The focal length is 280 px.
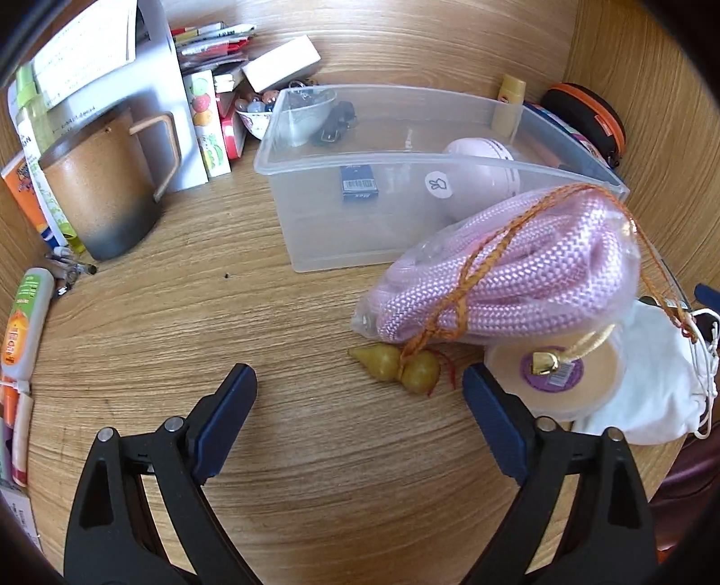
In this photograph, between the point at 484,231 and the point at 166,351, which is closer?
the point at 484,231

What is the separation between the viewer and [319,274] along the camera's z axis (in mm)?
165

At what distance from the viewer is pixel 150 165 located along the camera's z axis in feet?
0.57

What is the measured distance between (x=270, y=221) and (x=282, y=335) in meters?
0.10

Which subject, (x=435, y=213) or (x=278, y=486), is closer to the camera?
(x=278, y=486)

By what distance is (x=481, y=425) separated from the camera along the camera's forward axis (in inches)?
3.55

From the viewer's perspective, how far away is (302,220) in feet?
0.42

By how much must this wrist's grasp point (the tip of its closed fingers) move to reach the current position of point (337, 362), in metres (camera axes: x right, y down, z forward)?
(-0.011, 0.000, 0.002)

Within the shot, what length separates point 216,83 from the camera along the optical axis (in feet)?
0.54

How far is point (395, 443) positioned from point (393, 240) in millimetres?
107

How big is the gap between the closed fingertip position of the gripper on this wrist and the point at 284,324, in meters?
0.05

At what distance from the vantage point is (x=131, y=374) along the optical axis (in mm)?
116

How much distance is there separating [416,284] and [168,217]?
22.4 cm

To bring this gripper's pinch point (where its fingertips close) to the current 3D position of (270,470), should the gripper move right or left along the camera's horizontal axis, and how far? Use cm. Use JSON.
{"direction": "left", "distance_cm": 3.9}

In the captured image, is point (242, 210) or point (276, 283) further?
point (242, 210)

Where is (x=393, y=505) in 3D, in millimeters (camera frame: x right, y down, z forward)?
(14, 91, 92)

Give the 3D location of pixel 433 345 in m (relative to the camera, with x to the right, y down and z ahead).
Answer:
(0.038, 0.028, 0.139)

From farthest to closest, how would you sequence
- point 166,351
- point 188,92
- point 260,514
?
point 188,92, point 166,351, point 260,514

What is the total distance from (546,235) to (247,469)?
0.470 feet

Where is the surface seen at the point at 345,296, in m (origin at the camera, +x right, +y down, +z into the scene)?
(-0.008, 0.002, 0.156)

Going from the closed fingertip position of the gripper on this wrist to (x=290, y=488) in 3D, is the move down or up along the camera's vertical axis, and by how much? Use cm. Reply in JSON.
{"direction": "down", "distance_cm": 5.0}

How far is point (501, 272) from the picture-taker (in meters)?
0.07

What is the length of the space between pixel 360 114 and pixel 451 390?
240mm

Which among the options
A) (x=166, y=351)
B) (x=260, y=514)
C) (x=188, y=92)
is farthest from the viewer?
(x=188, y=92)

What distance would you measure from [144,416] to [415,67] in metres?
0.45

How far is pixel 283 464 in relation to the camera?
10.1 cm

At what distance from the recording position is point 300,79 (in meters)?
0.22
